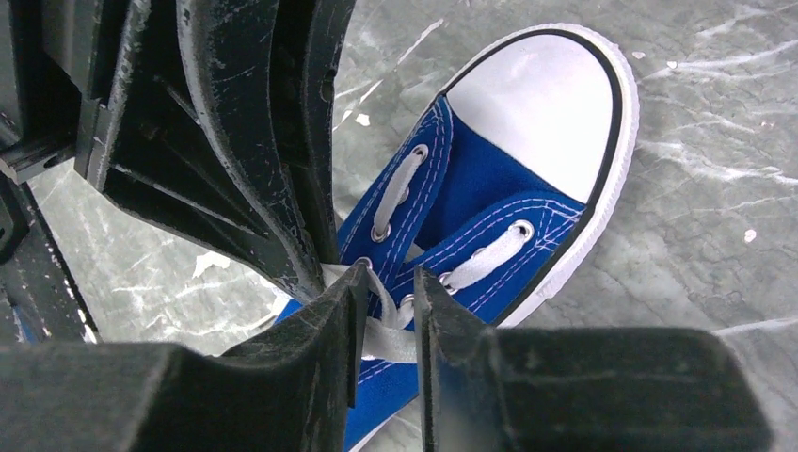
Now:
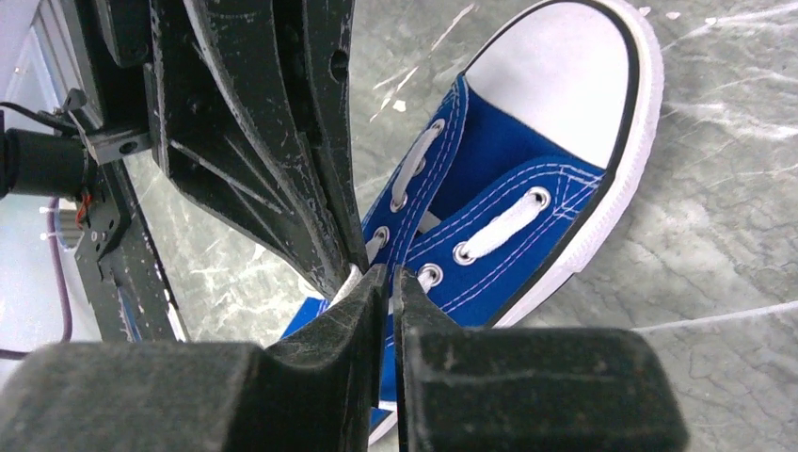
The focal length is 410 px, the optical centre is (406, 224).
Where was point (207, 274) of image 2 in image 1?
[135, 292]
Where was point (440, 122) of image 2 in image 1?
[423, 148]
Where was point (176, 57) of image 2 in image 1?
[142, 90]
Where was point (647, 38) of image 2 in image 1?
[628, 79]
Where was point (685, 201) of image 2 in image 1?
[647, 233]
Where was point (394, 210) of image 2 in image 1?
[376, 240]
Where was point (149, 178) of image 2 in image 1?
[52, 179]
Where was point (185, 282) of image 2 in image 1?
[106, 302]
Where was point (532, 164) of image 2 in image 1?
[518, 198]
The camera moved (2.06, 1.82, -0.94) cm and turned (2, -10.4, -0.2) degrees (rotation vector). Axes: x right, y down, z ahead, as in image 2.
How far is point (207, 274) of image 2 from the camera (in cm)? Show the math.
In image 1: (135, 292)
Lens distortion: small
Corrected for the turn = (135, 292) rotated by (-2, 10.4, 0.2) degrees = (230, 299)
Parallax in y = 299 - 274 = 25 px
Pixels from centre = 299 - 224 = 75 px
Depth = (focal length * move down - pixels from centre * move ahead) / parallax = (410 * 1.82 - 75 * (-0.94)) / 25 = (746.2 - (-70.5)) / 25 = 816.7 / 25 = 32.7 cm
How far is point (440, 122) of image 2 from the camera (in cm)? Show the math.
In image 1: (423, 148)
Lens distortion: small
Corrected for the turn = (423, 148) rotated by (-2, 10.4, 0.2) degrees = (499, 161)
Parallax in x = 499 - 440 = 59 px
Pixels from centre = 499 - 406 = 93 px
Depth = (focal length * move right - pixels from centre * move ahead) / parallax = (410 * 2.06 - 93 * (-0.94)) / 59 = (844.6 - (-87.42)) / 59 = 932.02 / 59 = 15.8 cm
